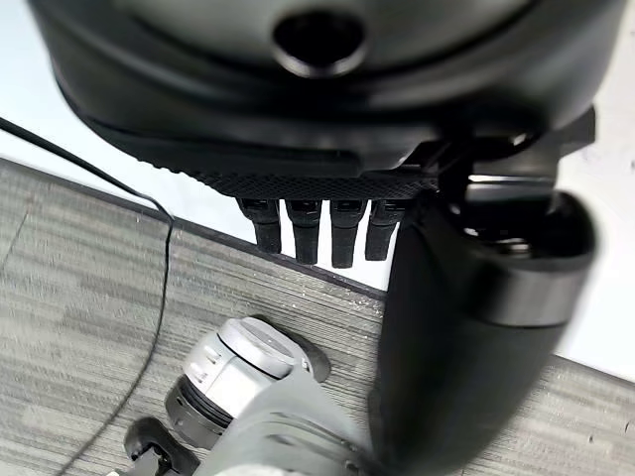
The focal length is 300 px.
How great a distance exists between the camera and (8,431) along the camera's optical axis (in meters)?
0.498

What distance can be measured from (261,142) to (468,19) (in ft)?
0.125

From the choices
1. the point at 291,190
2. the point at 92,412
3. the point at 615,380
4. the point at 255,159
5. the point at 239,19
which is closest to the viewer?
the point at 239,19

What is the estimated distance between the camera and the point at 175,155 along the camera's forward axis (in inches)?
2.46

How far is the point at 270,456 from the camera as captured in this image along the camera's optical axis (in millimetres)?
139

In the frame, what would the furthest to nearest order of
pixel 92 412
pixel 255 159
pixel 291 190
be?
pixel 92 412 → pixel 291 190 → pixel 255 159

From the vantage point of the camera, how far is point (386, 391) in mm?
86

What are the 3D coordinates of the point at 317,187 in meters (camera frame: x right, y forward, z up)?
(-0.004, 0.084, 0.017)

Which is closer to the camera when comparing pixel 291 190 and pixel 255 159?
pixel 255 159

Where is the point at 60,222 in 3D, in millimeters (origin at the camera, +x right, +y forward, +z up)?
(-484, 535, 47)

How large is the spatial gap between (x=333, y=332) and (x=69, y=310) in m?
0.471

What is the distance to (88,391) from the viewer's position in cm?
52.7

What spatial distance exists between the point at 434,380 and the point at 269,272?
51.5cm

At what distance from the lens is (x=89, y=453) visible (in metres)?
0.517

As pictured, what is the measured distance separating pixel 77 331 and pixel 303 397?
0.532 metres

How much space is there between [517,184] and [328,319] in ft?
1.768

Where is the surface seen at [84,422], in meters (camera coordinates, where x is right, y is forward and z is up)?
(-0.432, 0.521, -0.304)

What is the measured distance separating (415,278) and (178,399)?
290mm

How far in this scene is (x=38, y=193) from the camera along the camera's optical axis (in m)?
0.533

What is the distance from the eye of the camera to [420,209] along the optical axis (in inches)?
2.72

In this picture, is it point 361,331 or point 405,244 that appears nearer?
point 405,244

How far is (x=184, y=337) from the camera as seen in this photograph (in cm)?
54.6
